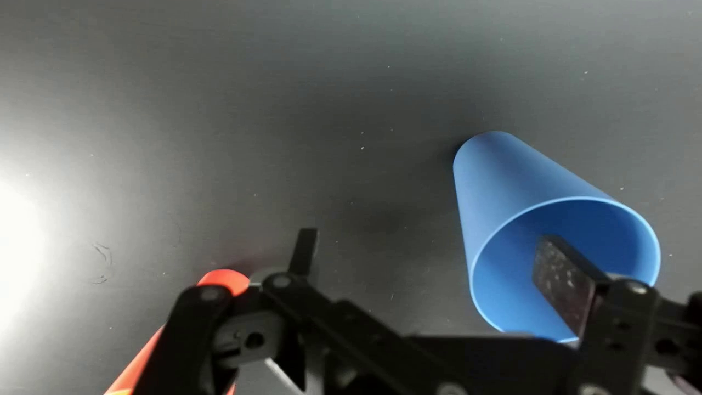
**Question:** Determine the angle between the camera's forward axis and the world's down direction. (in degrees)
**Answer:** 27°.

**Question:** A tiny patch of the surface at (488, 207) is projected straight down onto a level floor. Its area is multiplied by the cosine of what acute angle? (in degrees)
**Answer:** 83°.

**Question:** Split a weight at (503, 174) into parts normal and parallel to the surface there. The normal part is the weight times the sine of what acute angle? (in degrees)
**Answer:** 7°.

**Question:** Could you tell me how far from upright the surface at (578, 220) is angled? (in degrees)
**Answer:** 6°.

